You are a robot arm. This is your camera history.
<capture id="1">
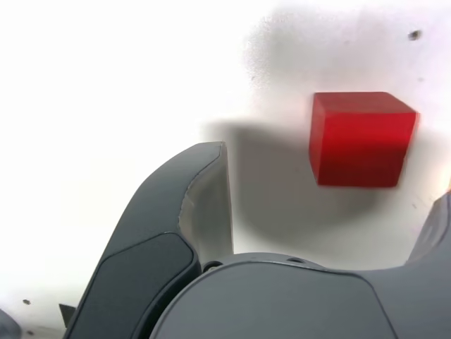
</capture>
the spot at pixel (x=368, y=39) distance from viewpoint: 14.4 centimetres
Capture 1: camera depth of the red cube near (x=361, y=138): 12.9 centimetres
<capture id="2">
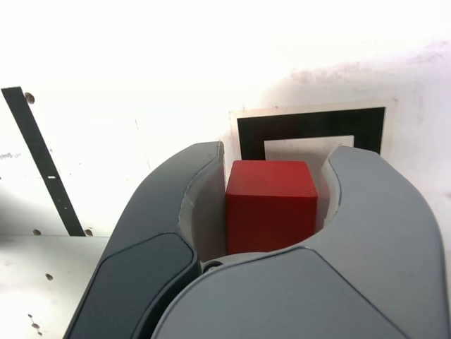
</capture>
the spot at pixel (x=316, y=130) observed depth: 19.2 centimetres
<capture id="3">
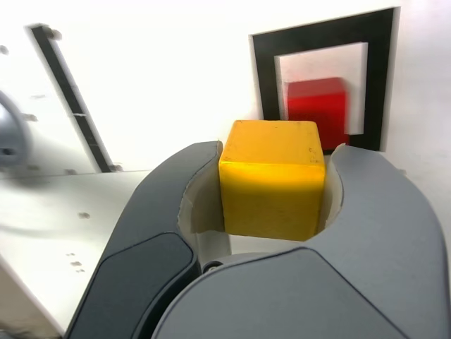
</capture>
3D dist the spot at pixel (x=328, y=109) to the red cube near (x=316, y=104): 0.8 centimetres
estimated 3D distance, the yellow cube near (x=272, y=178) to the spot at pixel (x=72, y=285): 49.4 centimetres
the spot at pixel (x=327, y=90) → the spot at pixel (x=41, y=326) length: 72.7 centimetres
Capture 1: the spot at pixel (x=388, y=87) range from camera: 15.4 centimetres
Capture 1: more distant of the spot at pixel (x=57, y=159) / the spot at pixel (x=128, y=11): the spot at pixel (x=57, y=159)
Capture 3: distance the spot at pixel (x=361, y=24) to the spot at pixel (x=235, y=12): 8.8 centimetres
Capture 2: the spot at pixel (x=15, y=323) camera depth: 38.3 centimetres
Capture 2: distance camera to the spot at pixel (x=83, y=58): 19.9 centimetres
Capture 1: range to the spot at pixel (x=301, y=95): 16.3 centimetres
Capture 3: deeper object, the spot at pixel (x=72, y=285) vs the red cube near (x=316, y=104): the spot at pixel (x=72, y=285)
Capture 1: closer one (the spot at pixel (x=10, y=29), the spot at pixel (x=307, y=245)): the spot at pixel (x=10, y=29)
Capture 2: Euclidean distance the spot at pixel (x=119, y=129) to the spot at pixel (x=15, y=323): 36.1 centimetres
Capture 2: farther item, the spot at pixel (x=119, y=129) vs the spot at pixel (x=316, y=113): the spot at pixel (x=119, y=129)
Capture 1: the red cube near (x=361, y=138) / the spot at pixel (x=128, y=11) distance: 14.2 centimetres
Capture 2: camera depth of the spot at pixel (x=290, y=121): 19.2 centimetres
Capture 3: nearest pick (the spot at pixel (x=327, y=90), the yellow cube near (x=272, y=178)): the yellow cube near (x=272, y=178)
